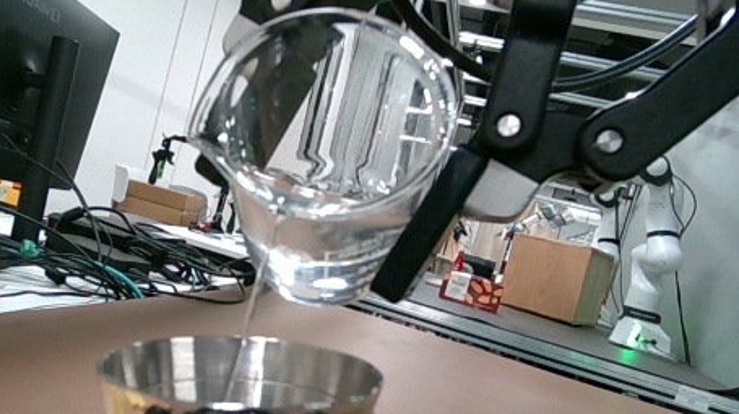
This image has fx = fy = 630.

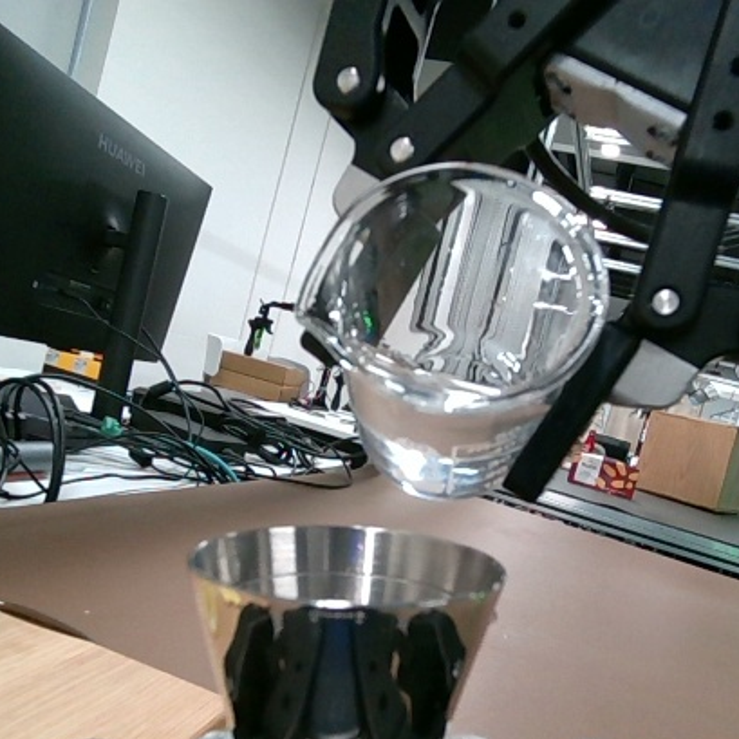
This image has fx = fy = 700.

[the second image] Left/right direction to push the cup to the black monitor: left.
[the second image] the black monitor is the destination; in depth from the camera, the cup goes farther
